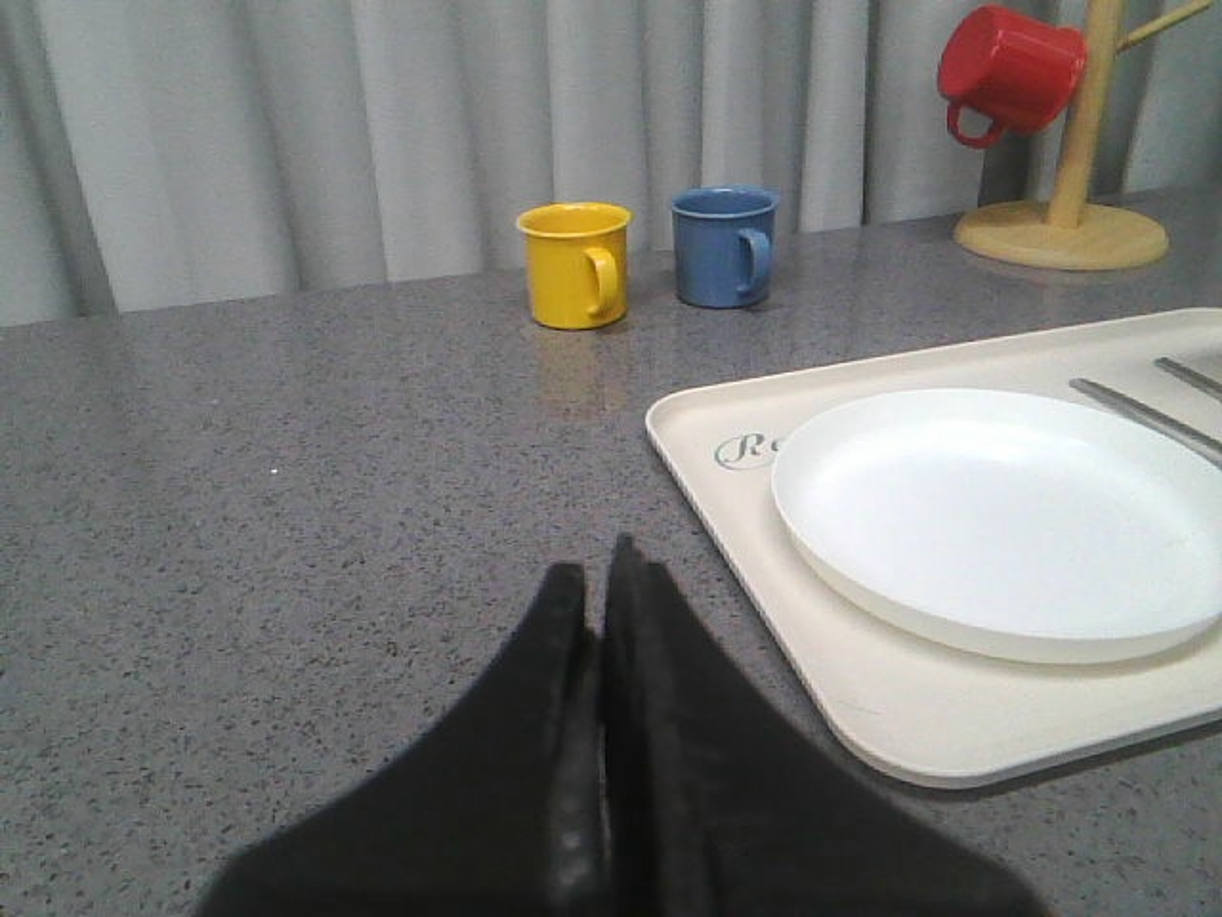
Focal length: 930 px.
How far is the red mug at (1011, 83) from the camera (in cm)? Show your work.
True size: about 9.2 cm
Edge pixels: (942, 63), (1068, 101)
Size in the image = sqrt((1068 - 942)^2 + (101 - 63)^2) = 132 px
Depth = focal length * true size / size in the image = 930 * 9.2 / 132 = 64.8 cm
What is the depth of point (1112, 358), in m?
0.550
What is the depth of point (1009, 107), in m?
0.655
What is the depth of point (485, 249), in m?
0.759
